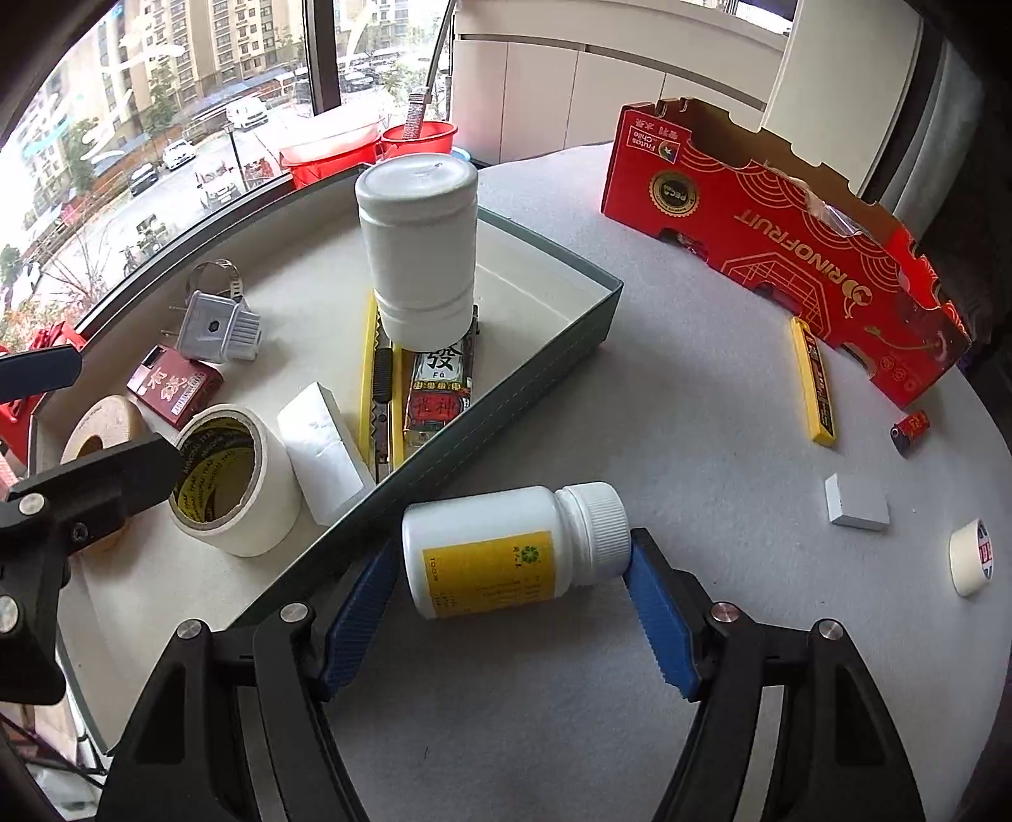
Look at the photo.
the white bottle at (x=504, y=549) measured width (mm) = 31
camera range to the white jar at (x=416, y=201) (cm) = 9
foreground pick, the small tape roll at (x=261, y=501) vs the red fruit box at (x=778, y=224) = small tape roll
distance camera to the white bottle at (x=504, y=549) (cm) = 10
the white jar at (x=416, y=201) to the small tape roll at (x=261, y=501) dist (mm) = 99
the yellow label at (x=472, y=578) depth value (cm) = 9
